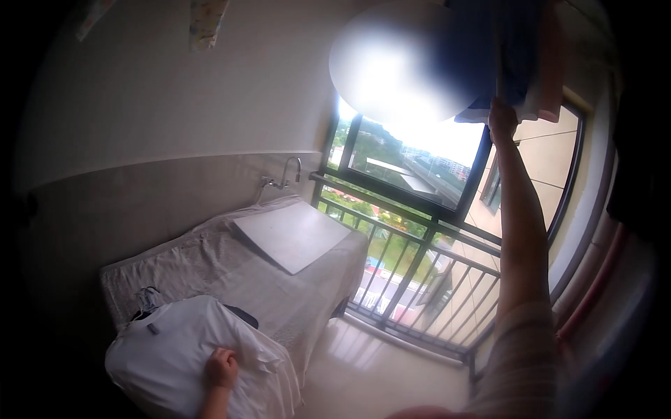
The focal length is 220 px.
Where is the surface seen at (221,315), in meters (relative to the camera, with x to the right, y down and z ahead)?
(-0.314, 0.304, 0.455)

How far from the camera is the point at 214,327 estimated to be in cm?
41.8

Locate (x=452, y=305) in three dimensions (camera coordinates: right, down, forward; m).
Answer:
(1.610, 1.467, 2.496)

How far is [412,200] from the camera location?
142.8 centimetres

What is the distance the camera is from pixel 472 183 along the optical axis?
3.742 feet

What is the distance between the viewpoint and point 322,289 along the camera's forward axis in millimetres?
724

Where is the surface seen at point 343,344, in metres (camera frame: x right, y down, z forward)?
(0.043, 1.303, 1.663)

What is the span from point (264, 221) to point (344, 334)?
129.1cm

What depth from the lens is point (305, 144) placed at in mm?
1358

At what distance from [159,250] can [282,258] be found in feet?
1.687

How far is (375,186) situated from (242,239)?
0.979 meters

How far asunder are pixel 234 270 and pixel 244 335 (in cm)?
29.8

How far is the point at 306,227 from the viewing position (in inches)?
44.14

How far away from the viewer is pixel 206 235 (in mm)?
773

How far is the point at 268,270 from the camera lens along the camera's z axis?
0.746 meters

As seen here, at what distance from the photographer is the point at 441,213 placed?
1325 millimetres
